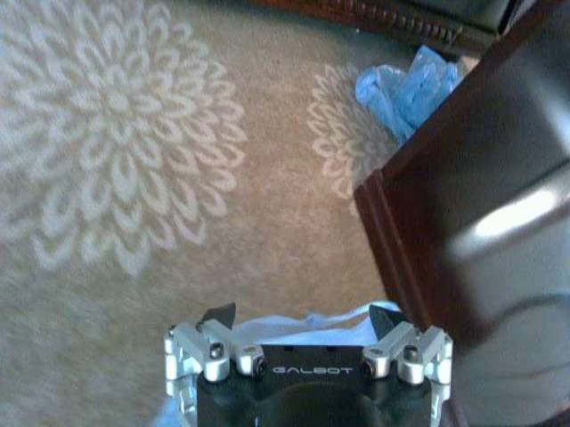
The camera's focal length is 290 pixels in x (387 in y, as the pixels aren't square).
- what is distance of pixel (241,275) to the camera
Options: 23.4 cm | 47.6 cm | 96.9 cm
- 47.6 cm
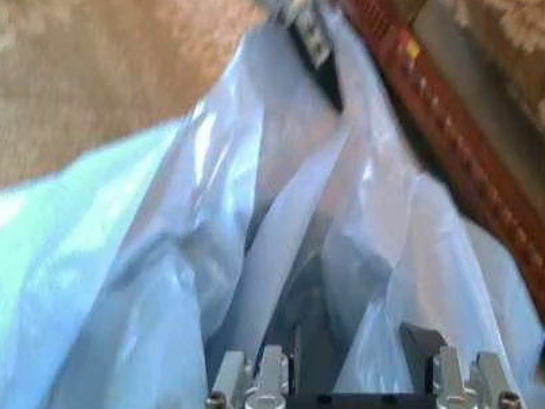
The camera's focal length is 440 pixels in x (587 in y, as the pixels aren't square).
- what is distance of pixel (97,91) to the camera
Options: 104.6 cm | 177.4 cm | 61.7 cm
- 61.7 cm
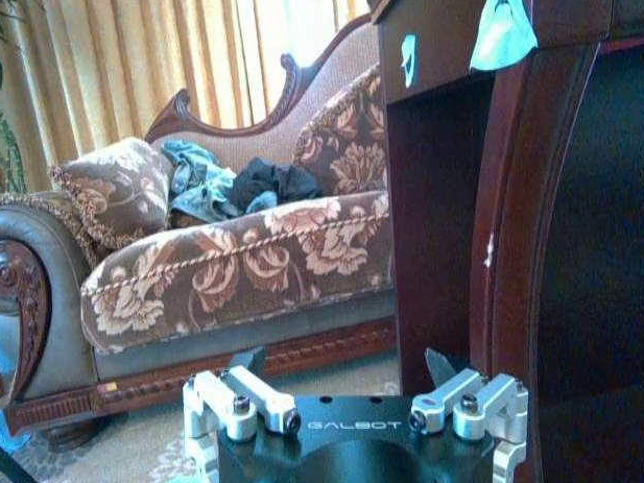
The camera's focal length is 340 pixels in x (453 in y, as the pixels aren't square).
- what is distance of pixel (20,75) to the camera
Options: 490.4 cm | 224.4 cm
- 224.4 cm
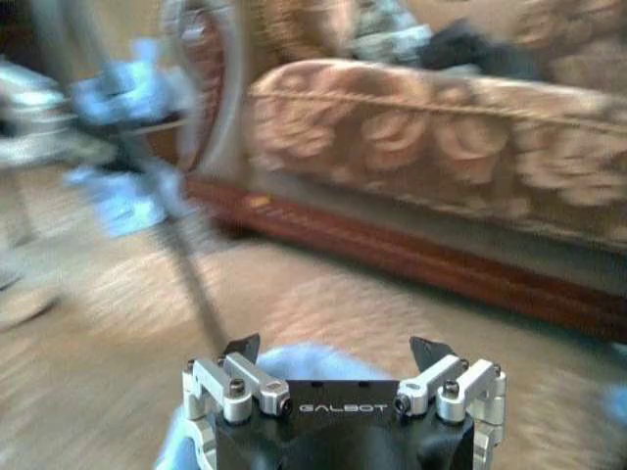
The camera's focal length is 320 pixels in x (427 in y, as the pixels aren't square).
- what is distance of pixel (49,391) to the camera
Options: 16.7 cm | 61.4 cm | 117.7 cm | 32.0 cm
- 61.4 cm
